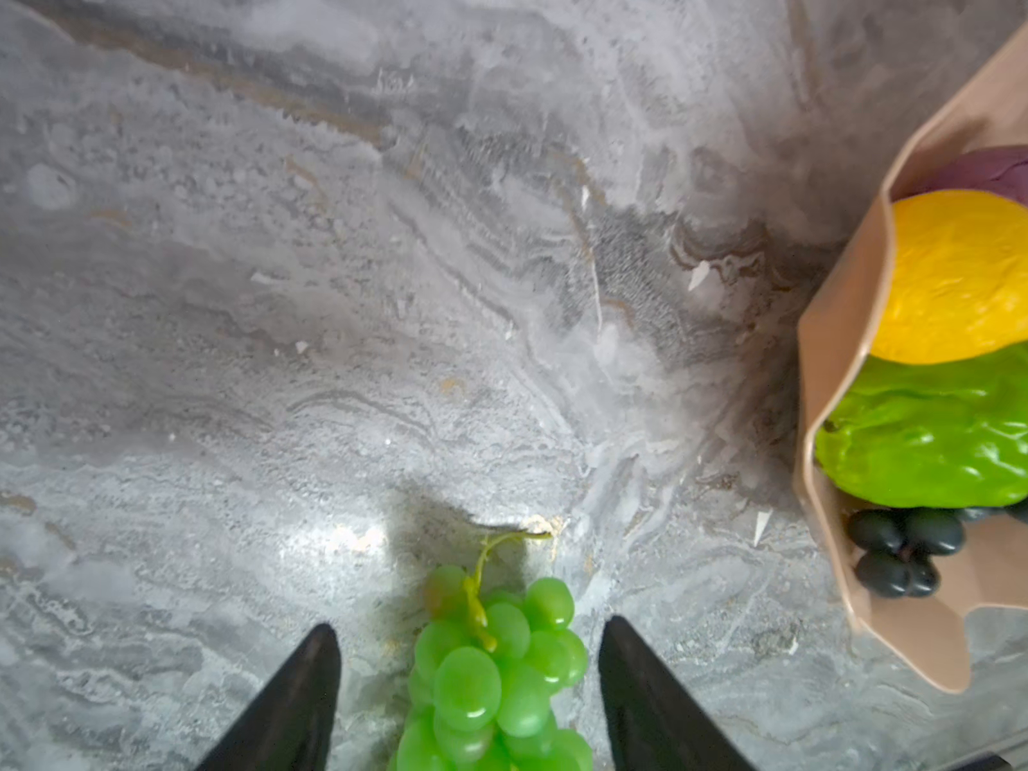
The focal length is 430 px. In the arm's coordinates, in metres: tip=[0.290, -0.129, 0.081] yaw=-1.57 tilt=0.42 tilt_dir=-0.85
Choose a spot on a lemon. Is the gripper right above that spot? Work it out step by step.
Lemon: pixel (971, 293)
Spot straight below the gripper: (402, 507)
Gap right in the image ≈ 0.153 m
Gap up in the image ≈ 0.073 m
Image right, in the arm's axes = (cos(yaw), sin(yaw)) = (cos(-1.57), sin(-1.57)) = (0.001, -1.000)
Image up, in the arm's axes = (-sin(yaw), cos(yaw)) = (1.000, 0.001)
Move = gap right × image right + gap up × image up = 0.153 × (0.001, -1.000) + 0.073 × (1.000, 0.001) = (0.073, -0.153) m
Target = tip + move = (0.290, -0.129) + (0.073, -0.153) = (0.363, -0.282) m
Distance to move = √(0.073² + (-0.153)²) = 0.170 m
Lined up (within 0.02 m)? 0.170 ≥ 0.02, so no
